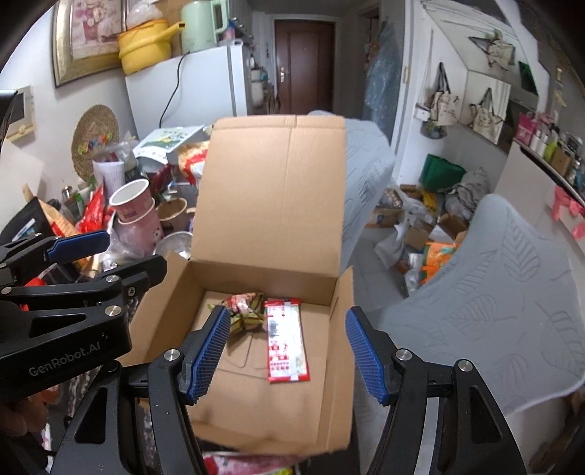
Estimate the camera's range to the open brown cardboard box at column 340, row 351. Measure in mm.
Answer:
227 mm
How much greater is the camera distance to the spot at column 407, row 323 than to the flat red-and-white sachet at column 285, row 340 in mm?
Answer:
166 mm
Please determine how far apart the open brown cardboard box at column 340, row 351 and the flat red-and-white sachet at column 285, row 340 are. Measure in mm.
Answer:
110 mm
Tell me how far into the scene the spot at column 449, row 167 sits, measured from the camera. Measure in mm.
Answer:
1406 mm
